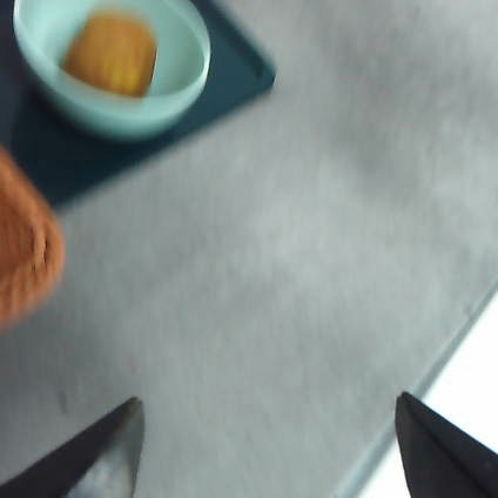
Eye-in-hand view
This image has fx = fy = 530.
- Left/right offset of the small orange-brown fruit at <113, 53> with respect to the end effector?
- From here, 104 mm to the left.
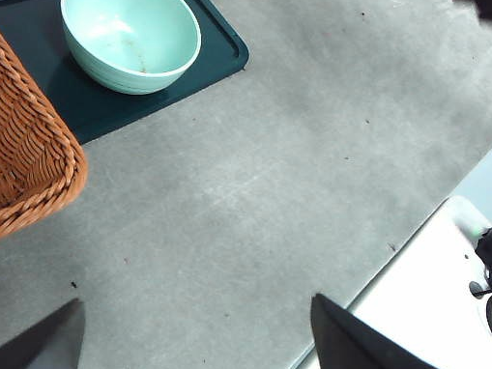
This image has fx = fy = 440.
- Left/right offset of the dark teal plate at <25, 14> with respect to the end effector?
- From here, 161 mm to the left.
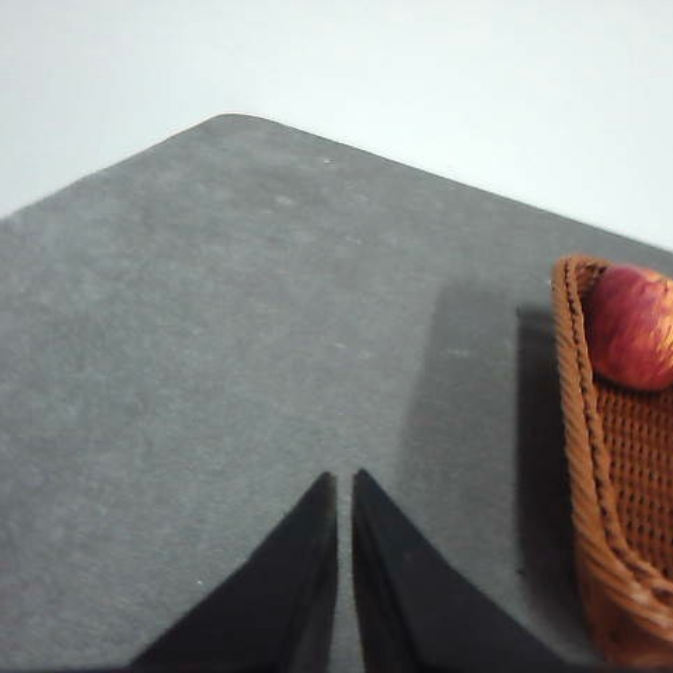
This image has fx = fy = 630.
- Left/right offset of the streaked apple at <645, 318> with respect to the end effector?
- From here, 170 mm to the right.
